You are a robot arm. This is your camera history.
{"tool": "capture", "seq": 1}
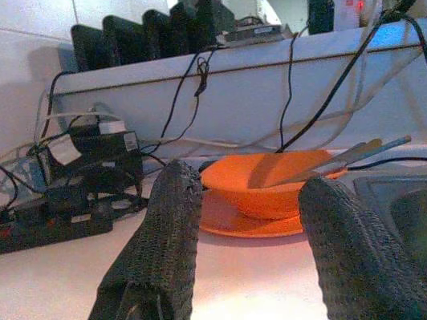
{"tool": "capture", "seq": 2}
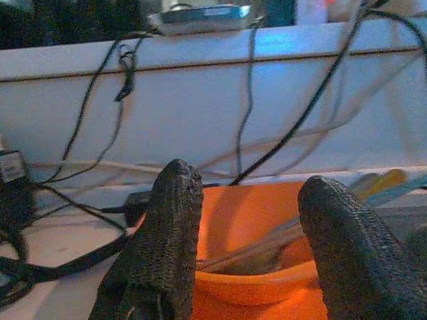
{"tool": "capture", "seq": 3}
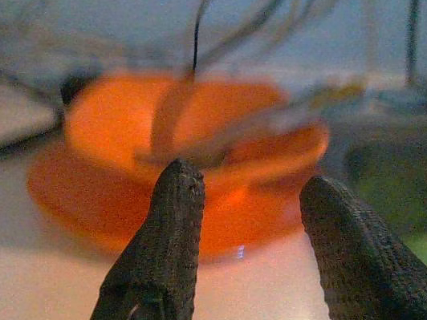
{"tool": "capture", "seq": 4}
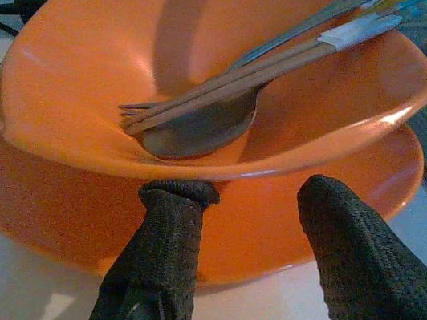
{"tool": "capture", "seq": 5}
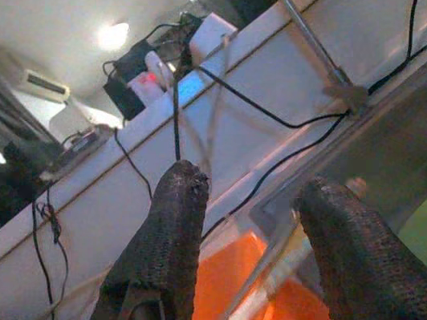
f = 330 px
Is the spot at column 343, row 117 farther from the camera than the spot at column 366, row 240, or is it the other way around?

spot at column 343, row 117

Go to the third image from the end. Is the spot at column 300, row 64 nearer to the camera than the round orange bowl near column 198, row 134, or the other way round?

round orange bowl near column 198, row 134

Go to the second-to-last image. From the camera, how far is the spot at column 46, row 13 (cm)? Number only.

16.7

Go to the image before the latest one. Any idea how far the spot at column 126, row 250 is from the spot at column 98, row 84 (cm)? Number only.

13.3

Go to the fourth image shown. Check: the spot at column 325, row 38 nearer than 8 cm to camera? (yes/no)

No

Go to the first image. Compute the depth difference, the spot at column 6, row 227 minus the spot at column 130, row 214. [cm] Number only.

-6.6

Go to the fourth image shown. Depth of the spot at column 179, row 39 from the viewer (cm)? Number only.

22.0

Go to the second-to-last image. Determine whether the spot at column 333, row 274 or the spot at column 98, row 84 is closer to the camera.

spot at column 333, row 274

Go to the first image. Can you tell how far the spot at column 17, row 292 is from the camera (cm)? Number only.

33.4

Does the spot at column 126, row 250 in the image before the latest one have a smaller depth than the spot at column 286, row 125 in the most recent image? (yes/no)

Yes

